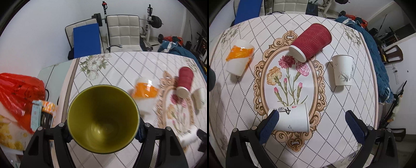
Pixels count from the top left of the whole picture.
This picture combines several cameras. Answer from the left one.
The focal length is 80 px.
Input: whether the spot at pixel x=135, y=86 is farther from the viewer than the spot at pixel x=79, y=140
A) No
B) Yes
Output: B)
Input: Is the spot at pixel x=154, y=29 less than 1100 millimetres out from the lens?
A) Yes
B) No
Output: B)
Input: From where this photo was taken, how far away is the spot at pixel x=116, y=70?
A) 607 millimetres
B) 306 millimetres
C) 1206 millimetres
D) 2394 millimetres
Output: B)
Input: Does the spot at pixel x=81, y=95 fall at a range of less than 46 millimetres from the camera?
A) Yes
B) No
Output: B)
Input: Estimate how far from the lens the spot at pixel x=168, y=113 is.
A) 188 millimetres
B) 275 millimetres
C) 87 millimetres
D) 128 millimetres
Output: A)
